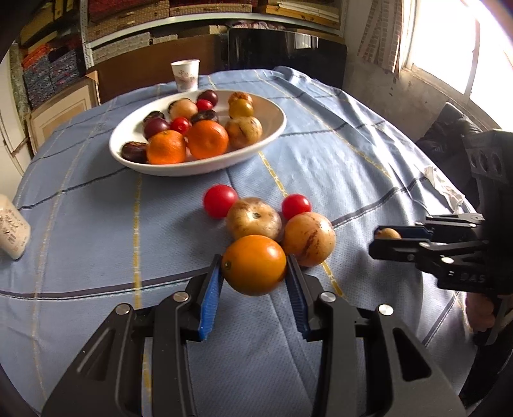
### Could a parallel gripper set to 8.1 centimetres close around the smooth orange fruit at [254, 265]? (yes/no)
Yes.

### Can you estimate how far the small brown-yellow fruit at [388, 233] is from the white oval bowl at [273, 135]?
Around 15.7 centimetres.

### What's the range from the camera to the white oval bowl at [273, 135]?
Maybe 21.0 centimetres.

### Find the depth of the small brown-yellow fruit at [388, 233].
13.9 centimetres, roughly.

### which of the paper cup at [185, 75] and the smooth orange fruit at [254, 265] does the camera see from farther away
the paper cup

